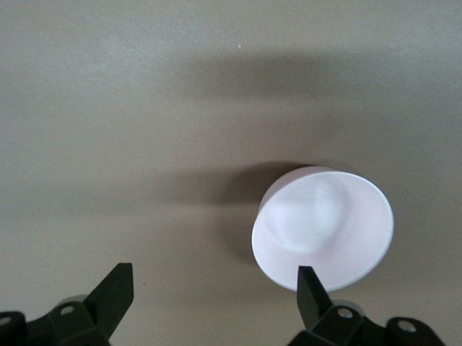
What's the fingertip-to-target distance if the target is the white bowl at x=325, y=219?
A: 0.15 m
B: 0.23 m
A: 0.15 m
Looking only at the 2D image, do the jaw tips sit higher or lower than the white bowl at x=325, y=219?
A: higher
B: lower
B: lower
